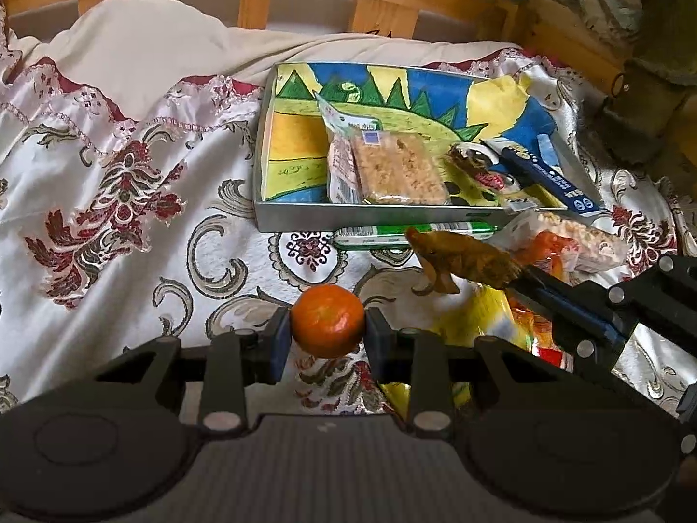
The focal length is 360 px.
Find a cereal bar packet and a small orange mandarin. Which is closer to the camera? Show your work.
Cereal bar packet: pixel (395, 171), depth ≈ 31.6 cm
Small orange mandarin: pixel (327, 316), depth ≈ 13.2 cm
Compare the depths: 13.2 < 31.6
Closer to the camera: small orange mandarin
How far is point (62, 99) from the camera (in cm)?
28.9
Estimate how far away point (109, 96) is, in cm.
34.9
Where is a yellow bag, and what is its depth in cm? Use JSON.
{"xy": [484, 316], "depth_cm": 20.6}
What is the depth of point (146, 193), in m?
0.28
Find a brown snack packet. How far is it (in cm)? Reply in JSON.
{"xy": [465, 258], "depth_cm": 16.6}
